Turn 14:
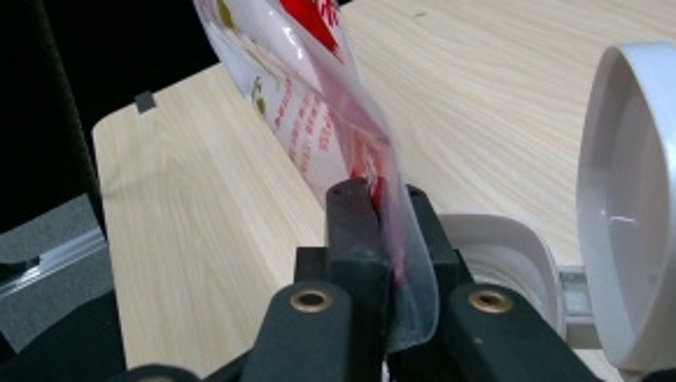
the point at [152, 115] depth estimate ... 0.554 m
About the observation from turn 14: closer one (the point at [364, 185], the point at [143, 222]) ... the point at [364, 185]
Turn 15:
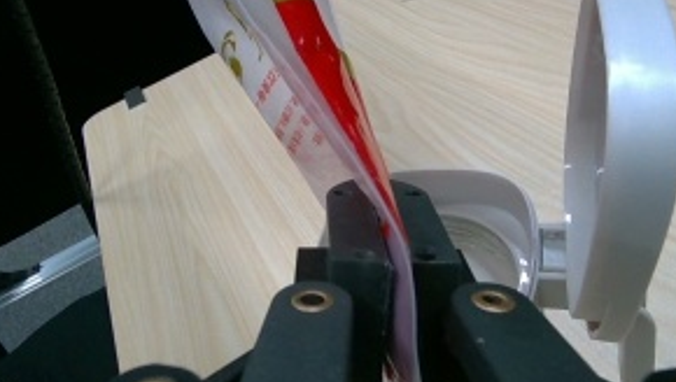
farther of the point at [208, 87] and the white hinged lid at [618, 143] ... the point at [208, 87]
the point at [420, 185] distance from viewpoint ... 0.196 m
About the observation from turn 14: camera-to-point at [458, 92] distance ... 0.438 m
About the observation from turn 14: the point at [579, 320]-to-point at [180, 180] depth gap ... 0.288 m
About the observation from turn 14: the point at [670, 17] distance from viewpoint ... 0.437 m
